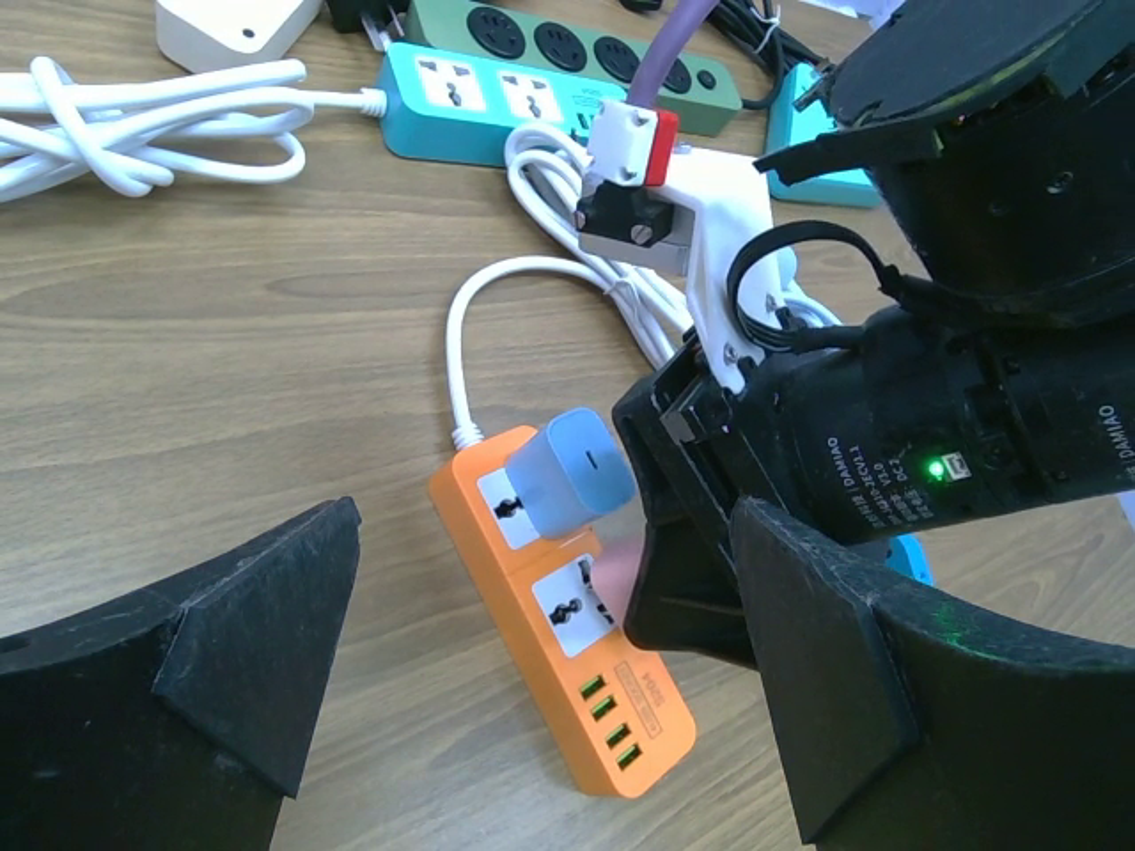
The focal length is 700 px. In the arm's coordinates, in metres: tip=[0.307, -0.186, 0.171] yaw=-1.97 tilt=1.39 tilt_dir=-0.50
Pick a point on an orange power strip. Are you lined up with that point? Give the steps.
Orange power strip: at (609, 699)
Spot straight below the gripper: (369, 638)
Gap right in the image ≈ 0.094 m
Gap up in the image ≈ -0.021 m
Image right, in the arm's axes = (cos(yaw), sin(yaw)) = (cos(-1.97), sin(-1.97)) = (-0.389, -0.921)
Image up, in the arm's axes = (-sin(yaw), cos(yaw)) = (0.921, -0.389)
Move = gap right × image right + gap up × image up = 0.094 × (-0.389, -0.921) + (-0.021) × (0.921, -0.389) = (-0.056, -0.078) m
Target = tip + move = (0.307, -0.186) + (-0.056, -0.078) = (0.251, -0.264) m
Length of the move = √((-0.056)² + (-0.078)²) = 0.096 m
Lined up (within 0.02 m)? 0.096 ≥ 0.02, so no
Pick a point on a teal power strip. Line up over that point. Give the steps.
Teal power strip: at (454, 105)
Spot straight below the gripper: (369, 638)
Gap right in the image ≈ 0.000 m
Gap up in the image ≈ 0.264 m
Image right, in the arm's axes = (cos(yaw), sin(yaw)) = (cos(-1.97), sin(-1.97)) = (-0.389, -0.921)
Image up, in the arm's axes = (-sin(yaw), cos(yaw)) = (0.921, -0.389)
Move = gap right × image right + gap up × image up = 0.000 × (-0.389, -0.921) + 0.264 × (0.921, -0.389) = (0.243, -0.103) m
Target = tip + move = (0.307, -0.186) + (0.243, -0.103) = (0.550, -0.289) m
Length of the move = √(0.243² + (-0.103)²) = 0.264 m
Lined up before the move (within 0.02 m)? 0.264 ≥ 0.02, so no
